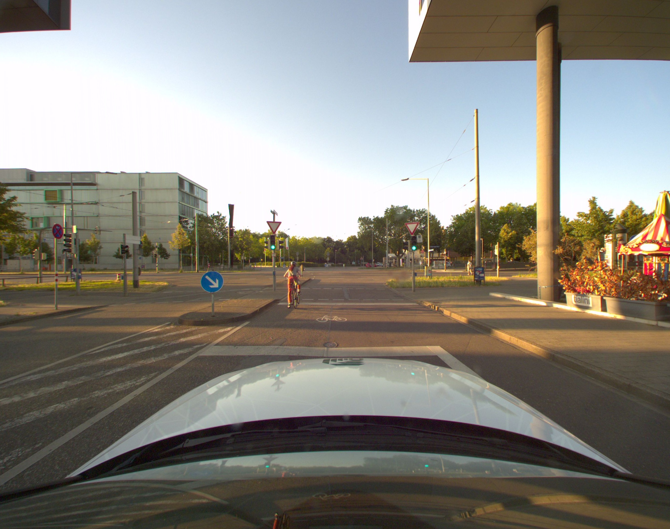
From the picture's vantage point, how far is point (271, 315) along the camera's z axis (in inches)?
305

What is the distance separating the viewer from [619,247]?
7.79 metres

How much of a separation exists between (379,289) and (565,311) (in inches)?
371

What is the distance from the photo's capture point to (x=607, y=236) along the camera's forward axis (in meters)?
22.5

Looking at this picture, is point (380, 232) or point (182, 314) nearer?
point (182, 314)

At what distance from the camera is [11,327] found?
7.11m

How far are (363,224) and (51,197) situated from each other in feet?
278

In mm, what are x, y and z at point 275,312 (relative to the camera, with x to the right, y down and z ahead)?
(-2102, 1600, 8158)

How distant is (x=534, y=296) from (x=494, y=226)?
6124 cm

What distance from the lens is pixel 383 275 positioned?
2863 centimetres

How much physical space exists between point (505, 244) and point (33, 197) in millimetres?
117510

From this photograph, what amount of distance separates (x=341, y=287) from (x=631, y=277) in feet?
41.0

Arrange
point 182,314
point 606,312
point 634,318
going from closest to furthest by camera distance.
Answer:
1. point 634,318
2. point 606,312
3. point 182,314

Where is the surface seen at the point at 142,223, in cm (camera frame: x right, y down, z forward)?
(-5405, -1075, 6882)

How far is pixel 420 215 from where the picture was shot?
6655 cm

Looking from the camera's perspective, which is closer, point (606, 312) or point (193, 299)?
point (606, 312)

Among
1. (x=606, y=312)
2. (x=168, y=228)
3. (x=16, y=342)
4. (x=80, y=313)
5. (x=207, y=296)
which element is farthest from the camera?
(x=168, y=228)

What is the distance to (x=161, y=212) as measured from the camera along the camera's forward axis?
68.5 m

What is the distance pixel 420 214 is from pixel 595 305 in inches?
2544

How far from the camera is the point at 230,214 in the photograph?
70.9 metres

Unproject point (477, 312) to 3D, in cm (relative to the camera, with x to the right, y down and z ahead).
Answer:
(402, 143, 733)

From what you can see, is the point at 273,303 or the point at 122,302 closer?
the point at 273,303

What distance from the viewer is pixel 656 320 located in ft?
18.1
